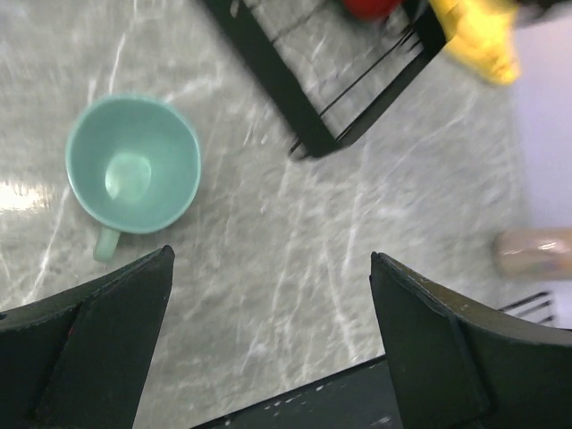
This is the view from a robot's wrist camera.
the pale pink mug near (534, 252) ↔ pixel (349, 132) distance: 38.8 cm
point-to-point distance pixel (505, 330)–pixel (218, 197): 28.4 cm
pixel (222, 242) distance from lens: 32.7 cm
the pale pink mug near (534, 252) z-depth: 52.7 cm
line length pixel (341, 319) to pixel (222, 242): 16.7 cm
